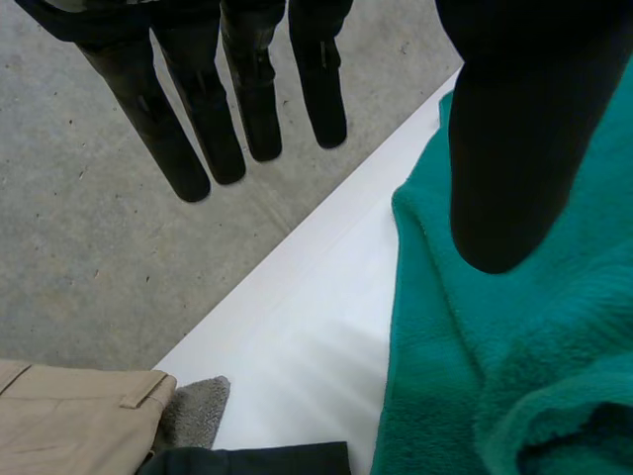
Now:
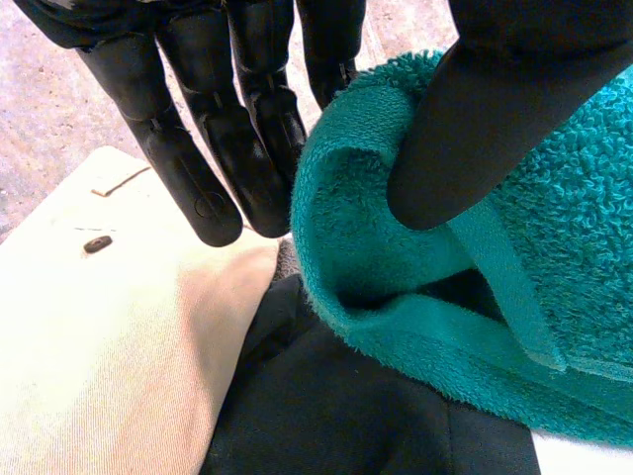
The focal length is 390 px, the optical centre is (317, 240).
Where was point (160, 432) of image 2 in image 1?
out of view
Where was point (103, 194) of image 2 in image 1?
out of view
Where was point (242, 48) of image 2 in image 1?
moved
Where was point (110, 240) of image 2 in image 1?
out of view
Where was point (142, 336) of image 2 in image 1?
out of view
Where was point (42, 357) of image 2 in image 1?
out of view
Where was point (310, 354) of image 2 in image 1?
out of view
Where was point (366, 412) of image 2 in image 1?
out of view
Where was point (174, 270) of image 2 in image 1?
out of view
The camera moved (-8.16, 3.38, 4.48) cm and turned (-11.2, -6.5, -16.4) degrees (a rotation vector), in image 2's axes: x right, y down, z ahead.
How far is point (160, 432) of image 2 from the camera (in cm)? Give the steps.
In image 1: out of view, so can't triangulate
Depth by eye ≈ 14.0 cm
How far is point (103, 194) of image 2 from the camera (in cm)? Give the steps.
In image 1: out of view, so can't triangulate
Depth by eye ≈ 29.5 cm
